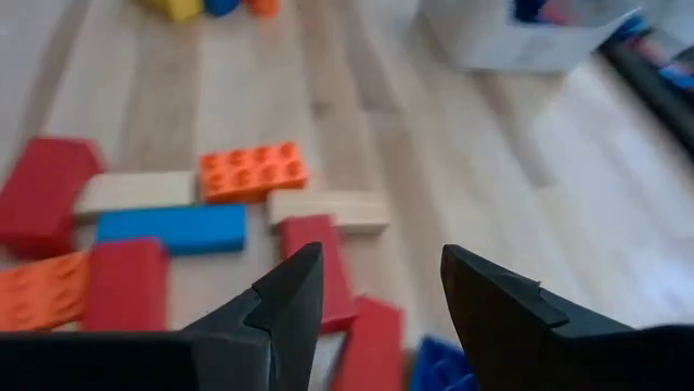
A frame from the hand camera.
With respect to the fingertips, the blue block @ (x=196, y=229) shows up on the left side of the frame.
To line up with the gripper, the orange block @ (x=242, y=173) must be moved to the right in this image.
